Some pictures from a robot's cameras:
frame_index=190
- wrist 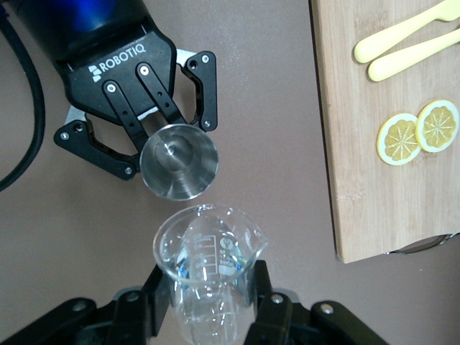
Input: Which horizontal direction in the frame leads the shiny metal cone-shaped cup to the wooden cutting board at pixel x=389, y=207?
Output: right
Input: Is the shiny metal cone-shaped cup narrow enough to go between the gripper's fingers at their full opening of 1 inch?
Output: no
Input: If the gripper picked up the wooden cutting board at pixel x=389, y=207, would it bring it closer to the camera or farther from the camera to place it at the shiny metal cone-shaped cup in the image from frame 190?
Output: closer
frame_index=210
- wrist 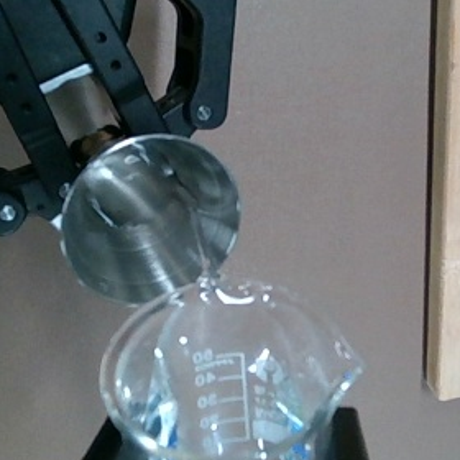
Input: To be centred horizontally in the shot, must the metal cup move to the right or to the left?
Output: right
